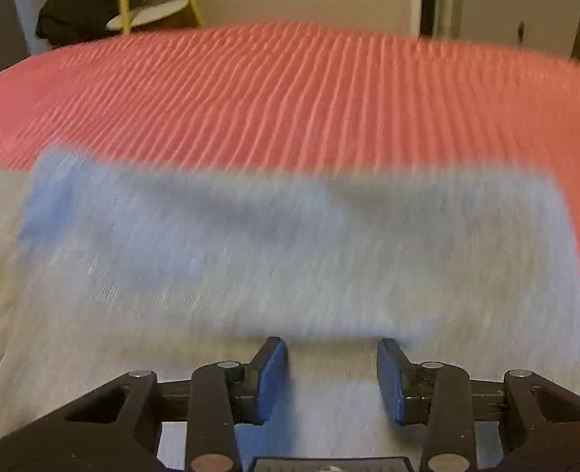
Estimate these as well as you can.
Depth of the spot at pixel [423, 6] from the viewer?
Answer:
119.3 cm
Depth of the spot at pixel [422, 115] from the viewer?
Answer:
29.2 cm
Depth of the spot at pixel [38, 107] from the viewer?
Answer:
40.6 cm
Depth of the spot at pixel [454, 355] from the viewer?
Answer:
12.6 cm
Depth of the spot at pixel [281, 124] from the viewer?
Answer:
29.7 cm
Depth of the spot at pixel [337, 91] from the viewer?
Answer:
32.6 cm
